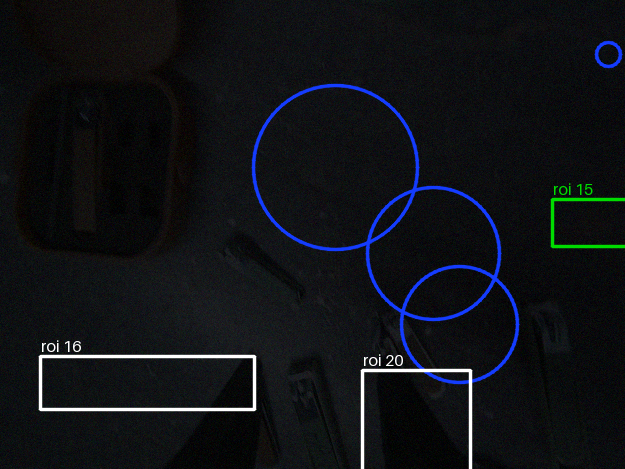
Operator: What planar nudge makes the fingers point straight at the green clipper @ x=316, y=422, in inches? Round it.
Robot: 0 inches to the left / 3 inches down
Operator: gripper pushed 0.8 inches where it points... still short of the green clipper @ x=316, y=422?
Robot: Yes
